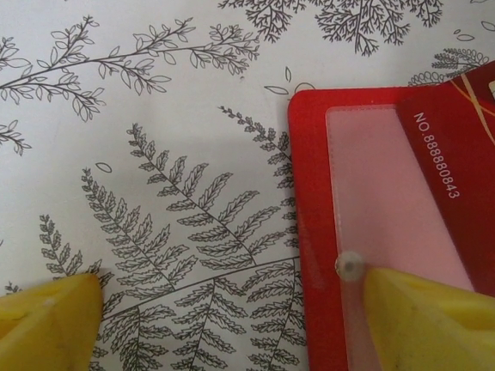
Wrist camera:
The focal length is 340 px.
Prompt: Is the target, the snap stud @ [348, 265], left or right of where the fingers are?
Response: Right, judging by the image.

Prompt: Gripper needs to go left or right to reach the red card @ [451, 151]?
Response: Going by the photo, right.

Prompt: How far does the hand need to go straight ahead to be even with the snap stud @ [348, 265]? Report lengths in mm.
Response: 6 millimetres or so.

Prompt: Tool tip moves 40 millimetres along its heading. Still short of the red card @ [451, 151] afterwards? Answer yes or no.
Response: No

